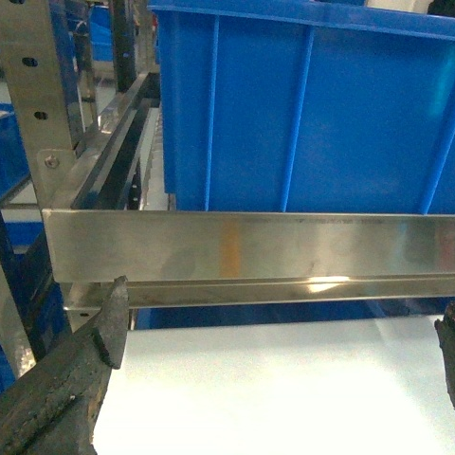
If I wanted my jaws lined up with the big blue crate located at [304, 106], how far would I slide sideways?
0.037m right
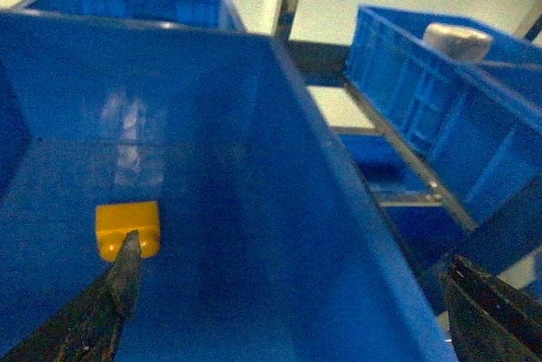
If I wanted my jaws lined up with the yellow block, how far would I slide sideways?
0.147m left
